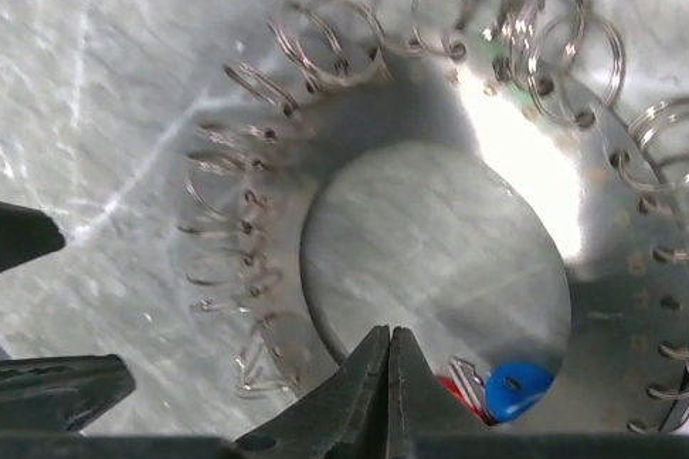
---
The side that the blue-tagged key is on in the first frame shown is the right.
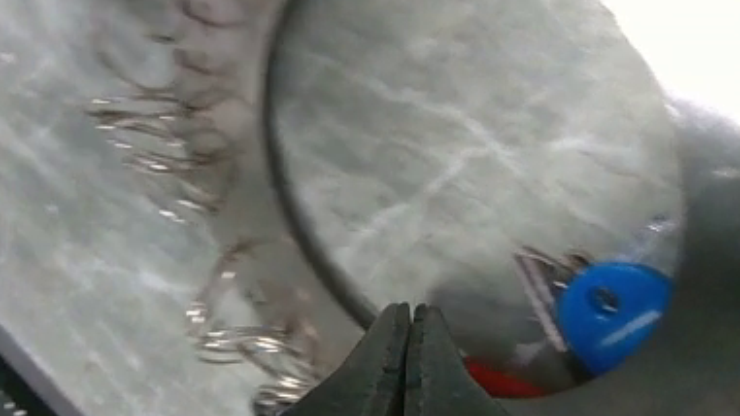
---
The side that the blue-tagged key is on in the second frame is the right.
